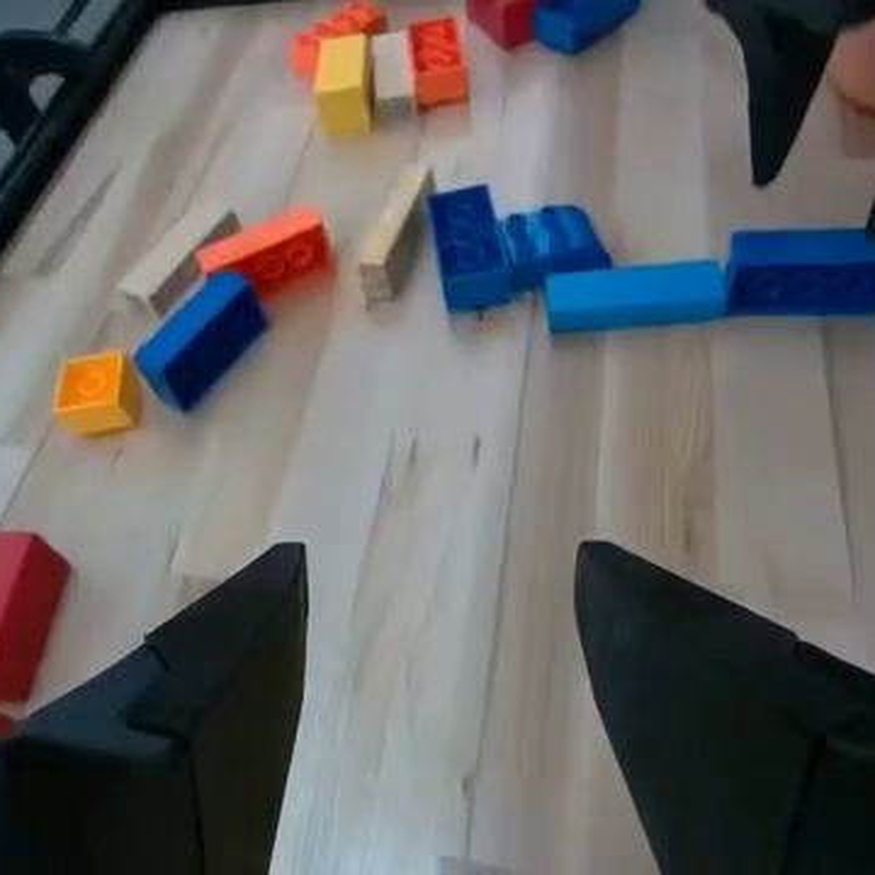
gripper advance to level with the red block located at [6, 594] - 16.9 centimeters.
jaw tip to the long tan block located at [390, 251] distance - 29.3 centimeters.
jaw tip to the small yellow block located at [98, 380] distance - 30.0 centimeters.
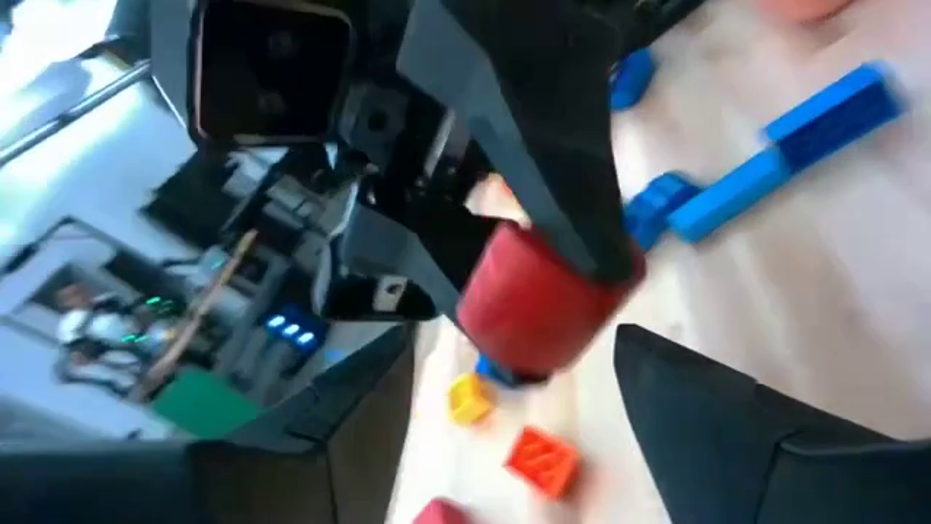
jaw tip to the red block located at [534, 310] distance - 1.4 centimeters.
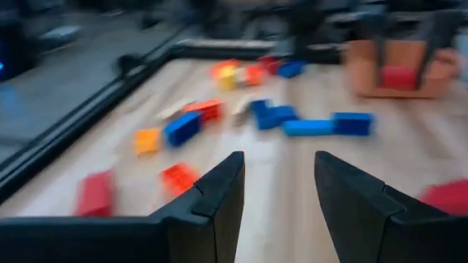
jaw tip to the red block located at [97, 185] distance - 28.2 centimeters.
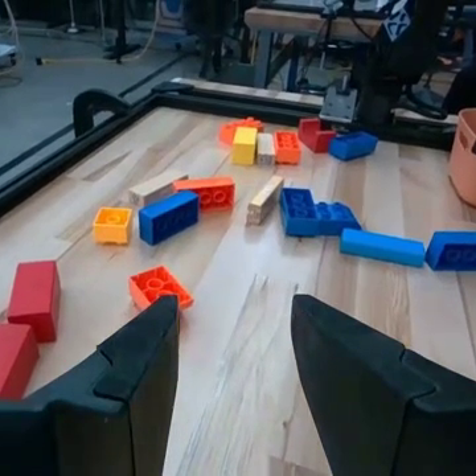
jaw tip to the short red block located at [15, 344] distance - 21.5 centimeters.
